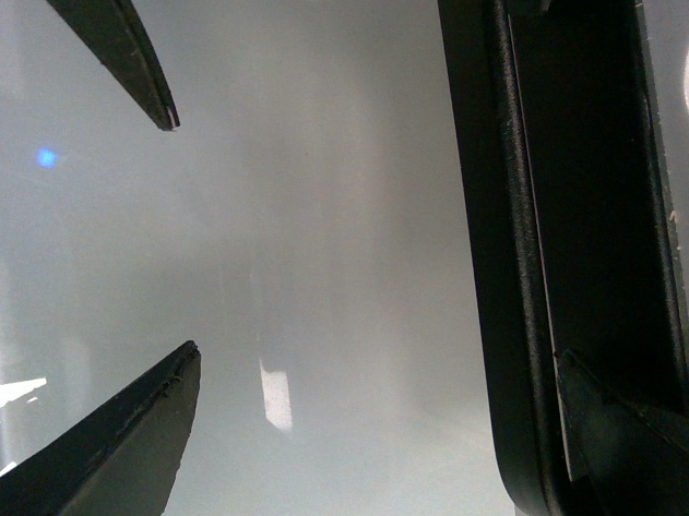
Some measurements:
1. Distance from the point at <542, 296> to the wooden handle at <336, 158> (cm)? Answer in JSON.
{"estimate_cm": null}
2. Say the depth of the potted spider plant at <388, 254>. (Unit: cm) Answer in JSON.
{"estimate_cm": null}
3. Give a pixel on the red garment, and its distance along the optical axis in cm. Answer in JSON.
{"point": null, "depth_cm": null}
